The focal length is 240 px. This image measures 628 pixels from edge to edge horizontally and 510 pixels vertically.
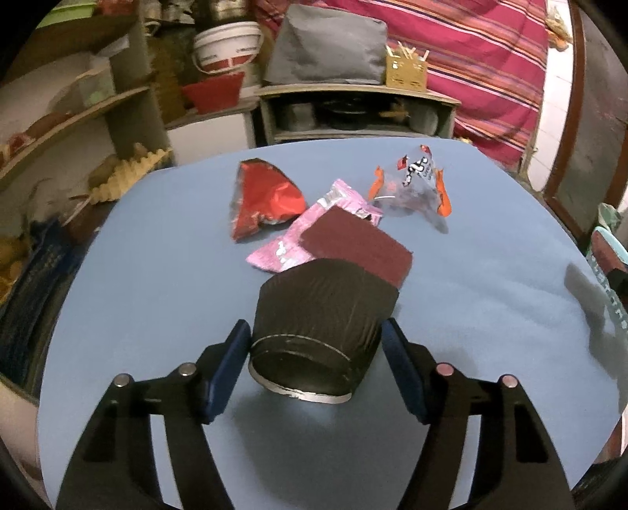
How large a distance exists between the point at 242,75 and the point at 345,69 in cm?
37.8

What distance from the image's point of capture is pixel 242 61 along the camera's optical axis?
71.2 centimetres

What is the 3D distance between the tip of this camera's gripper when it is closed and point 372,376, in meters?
0.05

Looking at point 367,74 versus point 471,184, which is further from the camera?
point 367,74

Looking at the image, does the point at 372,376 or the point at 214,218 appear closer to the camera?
the point at 372,376

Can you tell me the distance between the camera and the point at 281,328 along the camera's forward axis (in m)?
0.10

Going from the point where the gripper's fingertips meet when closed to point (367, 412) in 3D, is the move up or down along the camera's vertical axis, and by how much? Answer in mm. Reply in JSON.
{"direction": "down", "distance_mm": 57}

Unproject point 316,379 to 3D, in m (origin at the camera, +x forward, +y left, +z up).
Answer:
(0.102, -0.001, -0.057)

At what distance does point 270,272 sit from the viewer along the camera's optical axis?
0.650ft

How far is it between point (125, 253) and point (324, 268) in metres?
0.26

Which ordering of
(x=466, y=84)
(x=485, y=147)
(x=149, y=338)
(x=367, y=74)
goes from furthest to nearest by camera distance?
1. (x=485, y=147)
2. (x=466, y=84)
3. (x=367, y=74)
4. (x=149, y=338)

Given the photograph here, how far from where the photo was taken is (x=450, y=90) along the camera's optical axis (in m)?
0.91

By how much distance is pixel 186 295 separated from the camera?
18.6 centimetres

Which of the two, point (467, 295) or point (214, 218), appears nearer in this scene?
point (467, 295)

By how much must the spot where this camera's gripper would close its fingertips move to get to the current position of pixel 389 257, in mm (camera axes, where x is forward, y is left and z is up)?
(52, -59, 35)

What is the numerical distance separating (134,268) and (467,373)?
0.32 meters

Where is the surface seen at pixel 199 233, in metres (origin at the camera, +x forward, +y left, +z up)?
(0.241, 0.126, 0.026)

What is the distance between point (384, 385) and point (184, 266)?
0.20m

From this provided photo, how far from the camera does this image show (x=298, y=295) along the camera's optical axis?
115mm

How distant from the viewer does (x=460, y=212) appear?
0.24 metres

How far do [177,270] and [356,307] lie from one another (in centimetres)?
17.8

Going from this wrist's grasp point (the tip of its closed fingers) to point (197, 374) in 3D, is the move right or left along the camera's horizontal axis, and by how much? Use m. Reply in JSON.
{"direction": "left", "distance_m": 0.040}

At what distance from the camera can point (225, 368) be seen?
0.258ft

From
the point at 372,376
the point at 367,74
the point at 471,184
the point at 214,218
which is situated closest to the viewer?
the point at 372,376

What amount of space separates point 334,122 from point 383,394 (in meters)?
0.96

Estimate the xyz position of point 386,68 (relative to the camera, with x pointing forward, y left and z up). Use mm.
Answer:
(662, -263, 700)

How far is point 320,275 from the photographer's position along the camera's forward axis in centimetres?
12.3
